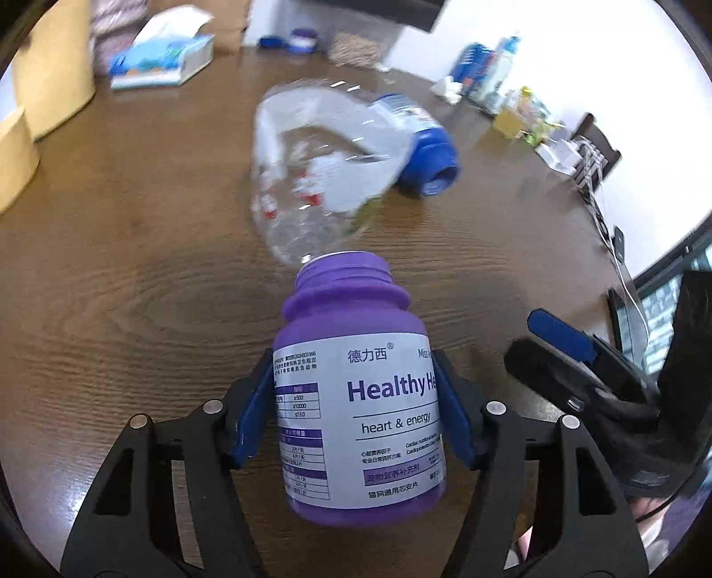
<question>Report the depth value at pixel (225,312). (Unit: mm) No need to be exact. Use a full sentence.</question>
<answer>The depth of pixel (225,312) is 137mm.</answer>
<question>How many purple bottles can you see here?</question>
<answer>One</answer>
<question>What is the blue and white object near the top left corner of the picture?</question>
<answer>A box of tissues</answer>
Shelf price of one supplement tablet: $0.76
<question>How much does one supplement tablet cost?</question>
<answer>$0.76</answer>
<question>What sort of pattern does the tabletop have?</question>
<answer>It has a streaky brown wood grain.</answer>
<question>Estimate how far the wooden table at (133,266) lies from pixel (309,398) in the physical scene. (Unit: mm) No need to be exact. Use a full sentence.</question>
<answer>Pixel (309,398) and the wooden table at (133,266) are 138mm apart.</answer>
